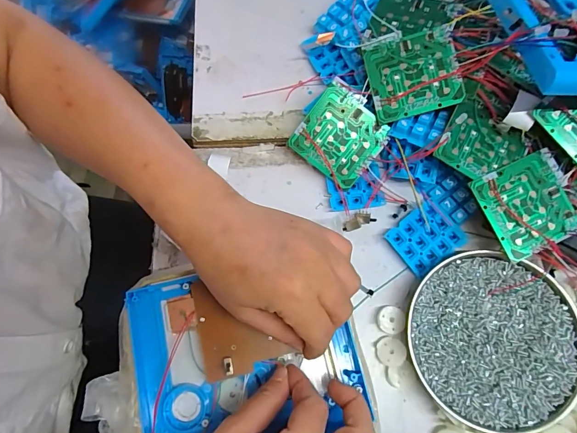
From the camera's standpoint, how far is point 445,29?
31.6cm

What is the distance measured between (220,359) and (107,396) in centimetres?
9.2

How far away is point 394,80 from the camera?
32.1 centimetres

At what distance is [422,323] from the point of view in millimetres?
313

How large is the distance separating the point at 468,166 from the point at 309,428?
23.5cm

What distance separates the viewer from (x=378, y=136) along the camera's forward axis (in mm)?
335

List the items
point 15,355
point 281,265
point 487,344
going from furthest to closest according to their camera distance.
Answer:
point 487,344
point 15,355
point 281,265

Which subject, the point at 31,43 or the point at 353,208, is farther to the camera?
the point at 353,208

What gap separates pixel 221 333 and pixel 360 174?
0.185m

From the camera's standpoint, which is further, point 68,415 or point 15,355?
point 68,415

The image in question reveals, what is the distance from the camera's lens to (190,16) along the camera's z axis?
797 mm

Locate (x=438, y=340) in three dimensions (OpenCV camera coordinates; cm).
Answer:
(12.5, 10.3, 30.9)

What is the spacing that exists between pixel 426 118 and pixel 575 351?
8.71 inches

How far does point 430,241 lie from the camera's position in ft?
1.096

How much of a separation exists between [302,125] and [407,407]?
25.7cm

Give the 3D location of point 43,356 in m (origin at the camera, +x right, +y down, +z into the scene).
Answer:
(-0.181, 0.103, 0.264)

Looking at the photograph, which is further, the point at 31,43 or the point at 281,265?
the point at 31,43

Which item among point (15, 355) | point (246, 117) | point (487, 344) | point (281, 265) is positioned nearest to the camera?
point (281, 265)

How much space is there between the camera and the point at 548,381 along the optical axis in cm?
29.0

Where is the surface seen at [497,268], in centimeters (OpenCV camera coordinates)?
(17.9, 4.5, 31.9)

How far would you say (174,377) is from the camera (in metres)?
0.275

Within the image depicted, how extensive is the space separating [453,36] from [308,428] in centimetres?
32.3

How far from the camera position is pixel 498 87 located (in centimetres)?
31.4
